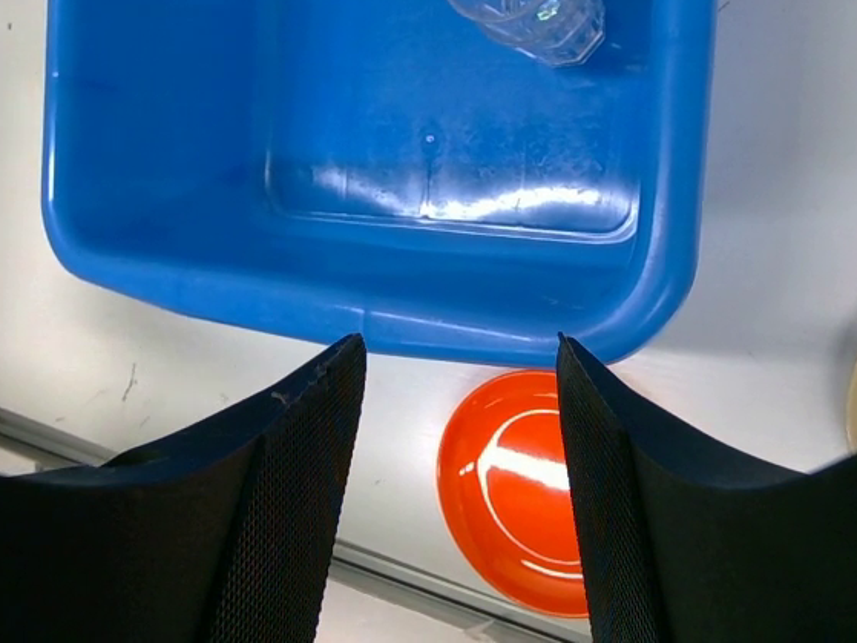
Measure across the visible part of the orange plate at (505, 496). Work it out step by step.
Physical size ≈ 13.8 cm
Edges: (490, 383), (519, 602)
Apparent size = sqrt((519 - 490)^2 + (602 - 383)^2) = 221 px
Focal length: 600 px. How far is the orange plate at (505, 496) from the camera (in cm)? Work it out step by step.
Depth = focal length * physical size / apparent size = 600 * 13.8 / 221 = 37.5 cm
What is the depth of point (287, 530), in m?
0.091
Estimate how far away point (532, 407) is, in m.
0.370
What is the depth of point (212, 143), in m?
0.431
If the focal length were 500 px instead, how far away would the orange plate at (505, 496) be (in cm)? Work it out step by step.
Depth = focal length * physical size / apparent size = 500 * 13.8 / 221 = 31.2 cm
